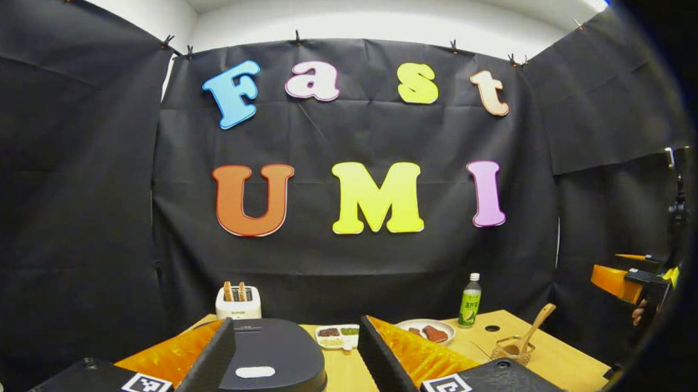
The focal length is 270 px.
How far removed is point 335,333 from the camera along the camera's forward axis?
0.705 m

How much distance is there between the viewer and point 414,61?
3.444 feet

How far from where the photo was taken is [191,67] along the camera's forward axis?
95.7 cm

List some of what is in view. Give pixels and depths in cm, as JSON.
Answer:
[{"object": "pale button", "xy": [255, 372], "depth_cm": 24.1}]

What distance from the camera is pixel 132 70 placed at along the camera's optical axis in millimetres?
671

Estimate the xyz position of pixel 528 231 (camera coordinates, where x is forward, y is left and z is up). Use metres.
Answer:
(0.973, -0.808, -0.163)

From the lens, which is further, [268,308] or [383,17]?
[383,17]

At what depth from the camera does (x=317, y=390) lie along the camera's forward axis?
0.256m

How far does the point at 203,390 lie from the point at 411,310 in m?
0.995

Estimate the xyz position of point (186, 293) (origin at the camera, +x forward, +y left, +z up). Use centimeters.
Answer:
(82.5, 61.9, -43.2)

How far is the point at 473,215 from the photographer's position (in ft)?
3.169

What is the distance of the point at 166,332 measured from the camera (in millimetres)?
768

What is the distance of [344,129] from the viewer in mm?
999

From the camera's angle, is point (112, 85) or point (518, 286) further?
point (518, 286)

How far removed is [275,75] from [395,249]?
0.938 meters

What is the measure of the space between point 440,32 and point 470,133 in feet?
2.632

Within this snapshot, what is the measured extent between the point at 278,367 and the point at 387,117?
99.1 cm

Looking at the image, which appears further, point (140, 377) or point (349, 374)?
point (349, 374)
